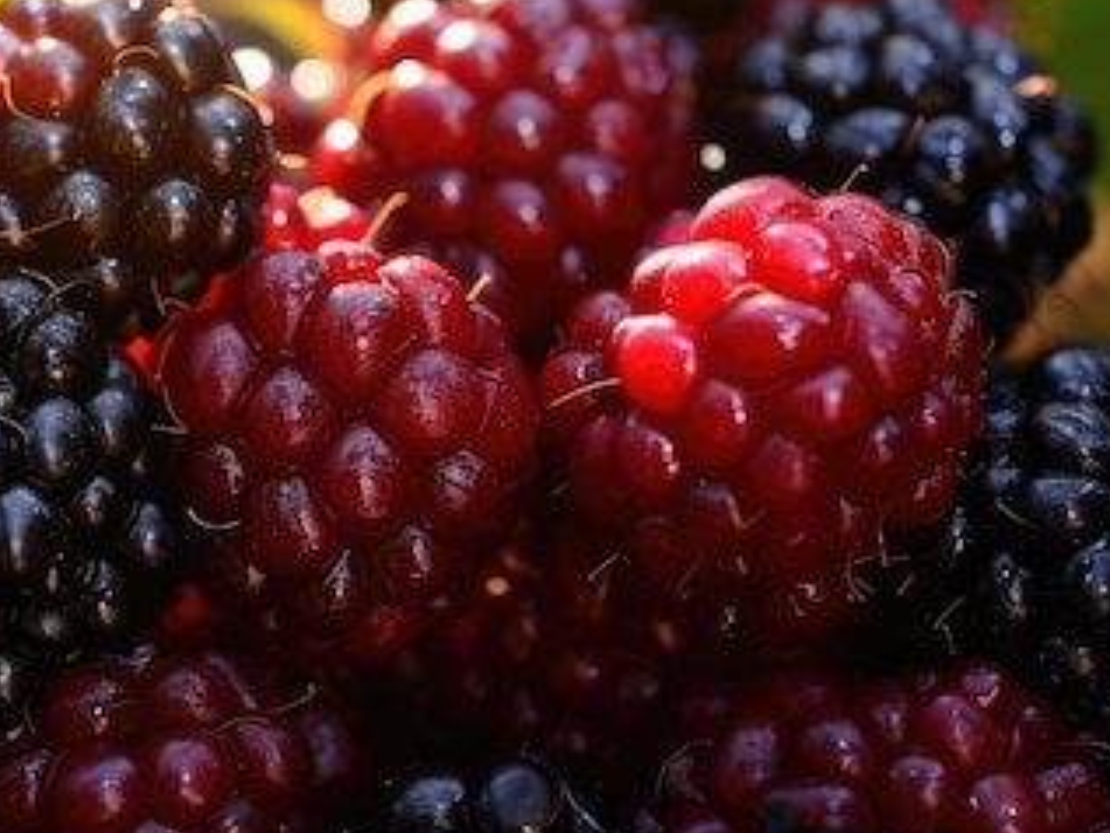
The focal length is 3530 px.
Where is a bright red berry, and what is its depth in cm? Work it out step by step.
Location: (768, 404)
Edges: (646, 579), (898, 215)
Apparent span = √((898 − 646)² + (579 − 215)²) = 443 px
Physical span ≈ 2.2 cm
Distance = focal length × physical span ÷ apparent span = 3530 × 2.2 ÷ 443 = 17.5 cm
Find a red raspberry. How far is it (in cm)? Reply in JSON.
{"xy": [929, 813], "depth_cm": 17.2}
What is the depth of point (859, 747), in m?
0.17
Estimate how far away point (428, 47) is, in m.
0.19
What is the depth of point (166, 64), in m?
0.18
